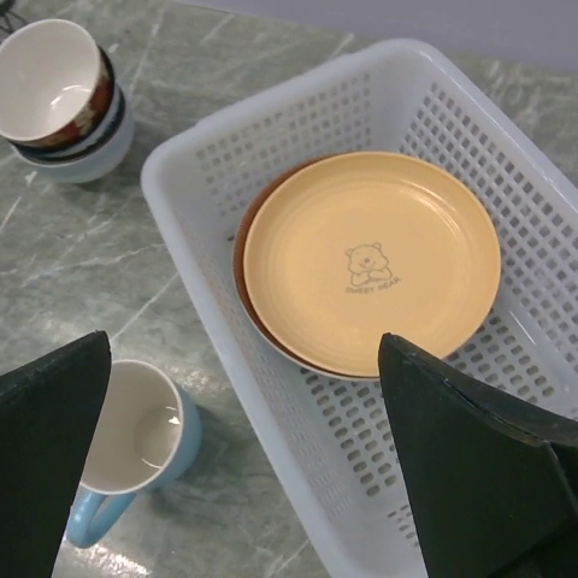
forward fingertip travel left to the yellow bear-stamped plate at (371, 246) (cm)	20.3
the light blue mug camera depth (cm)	38.0
